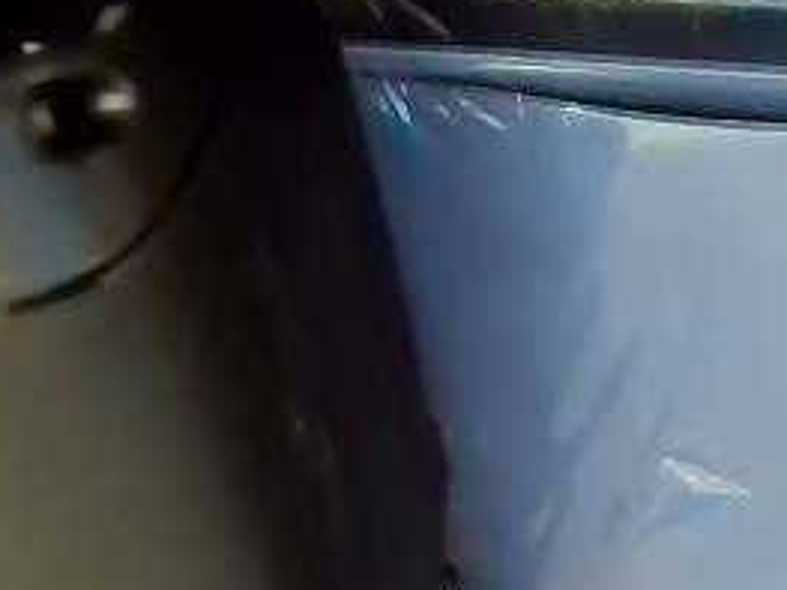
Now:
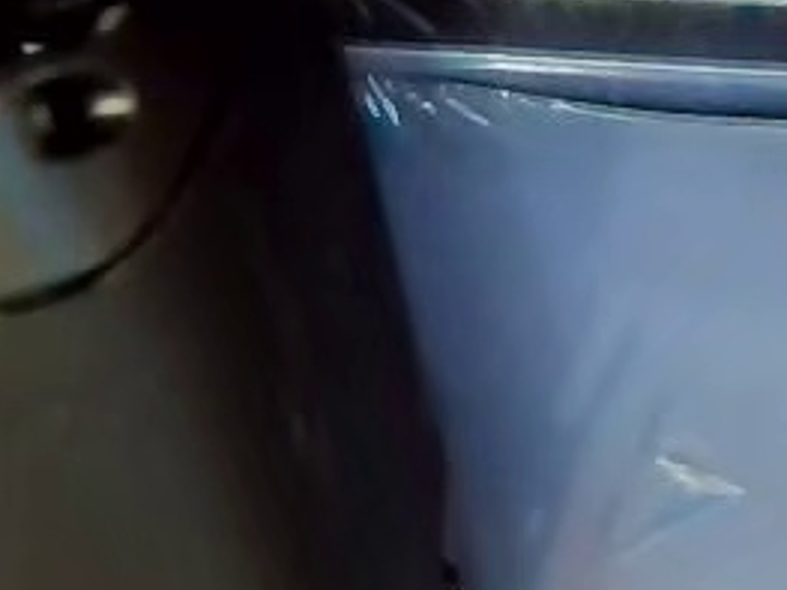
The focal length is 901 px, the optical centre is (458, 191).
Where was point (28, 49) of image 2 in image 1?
on the gripper
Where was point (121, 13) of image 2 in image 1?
on the gripper
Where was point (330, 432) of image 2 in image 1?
on the gripper
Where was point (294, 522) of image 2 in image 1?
on the gripper
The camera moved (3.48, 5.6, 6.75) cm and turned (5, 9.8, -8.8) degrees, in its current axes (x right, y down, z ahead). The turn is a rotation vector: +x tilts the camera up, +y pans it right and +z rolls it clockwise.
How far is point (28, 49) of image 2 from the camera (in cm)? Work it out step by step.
Same point in image 1: it moves with the camera, so can't triangulate
Depth by eye: about 4.9 cm
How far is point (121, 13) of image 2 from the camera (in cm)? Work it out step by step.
Same point in image 1: it moves with the camera, so can't triangulate
Depth by eye: about 5.0 cm
